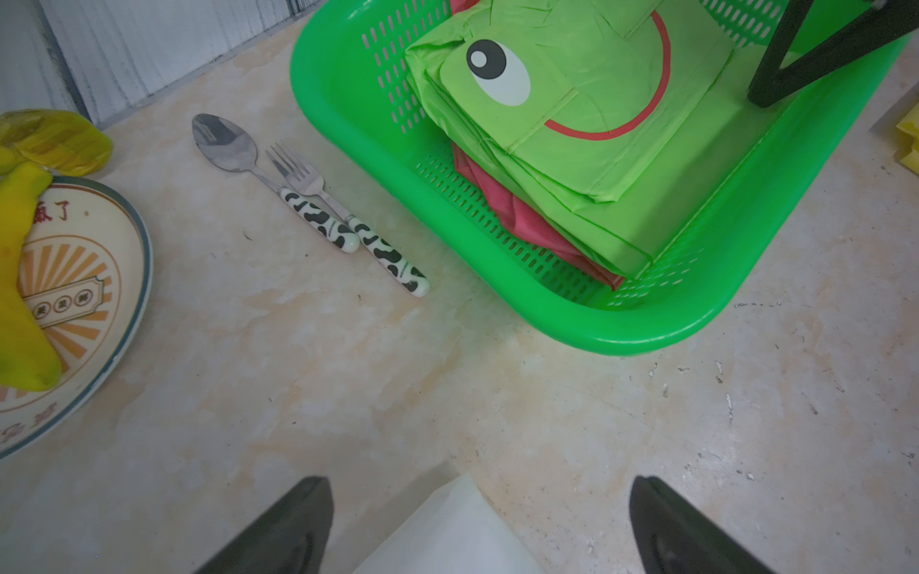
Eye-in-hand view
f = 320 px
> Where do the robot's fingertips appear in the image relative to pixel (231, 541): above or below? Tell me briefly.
In the image, the robot's fingertips are above pixel (231, 541).
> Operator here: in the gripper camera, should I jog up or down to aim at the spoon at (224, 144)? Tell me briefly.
Needs to go up.
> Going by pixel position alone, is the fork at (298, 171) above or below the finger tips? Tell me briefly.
The fork at (298, 171) appears above the finger tips in the image.
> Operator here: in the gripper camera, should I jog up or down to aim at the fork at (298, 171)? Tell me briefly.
Needs to go up.
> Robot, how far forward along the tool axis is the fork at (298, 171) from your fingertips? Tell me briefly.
220 mm or so.
